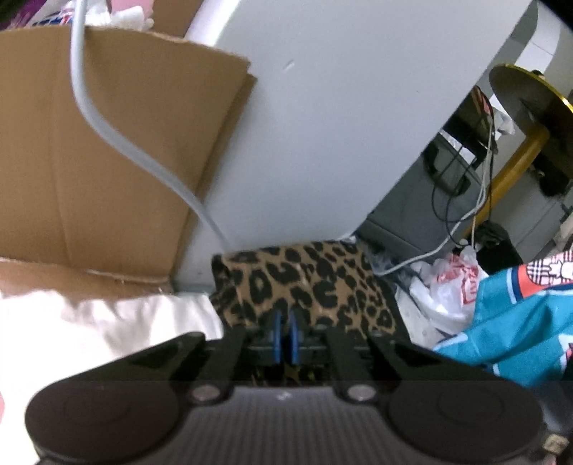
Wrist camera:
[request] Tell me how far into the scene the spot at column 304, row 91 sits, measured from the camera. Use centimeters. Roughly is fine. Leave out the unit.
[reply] 17
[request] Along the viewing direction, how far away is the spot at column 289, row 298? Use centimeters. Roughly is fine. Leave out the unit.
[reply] 20
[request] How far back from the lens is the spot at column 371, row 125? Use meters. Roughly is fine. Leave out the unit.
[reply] 0.21
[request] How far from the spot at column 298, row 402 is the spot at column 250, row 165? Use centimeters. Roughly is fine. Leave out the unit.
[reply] 18
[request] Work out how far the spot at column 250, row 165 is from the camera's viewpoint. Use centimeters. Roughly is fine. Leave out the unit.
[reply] 20
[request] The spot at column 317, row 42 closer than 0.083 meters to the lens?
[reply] no
